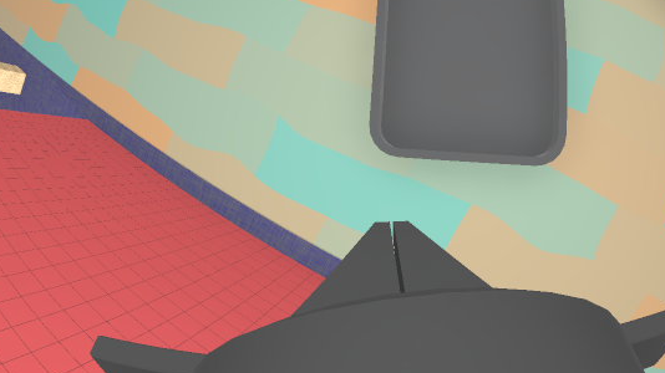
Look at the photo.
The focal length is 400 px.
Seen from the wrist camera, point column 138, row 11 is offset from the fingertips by twenty-six centimetres to the left.
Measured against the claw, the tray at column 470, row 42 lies right.
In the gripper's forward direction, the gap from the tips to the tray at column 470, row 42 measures twenty-two centimetres.
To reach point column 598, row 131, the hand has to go right.
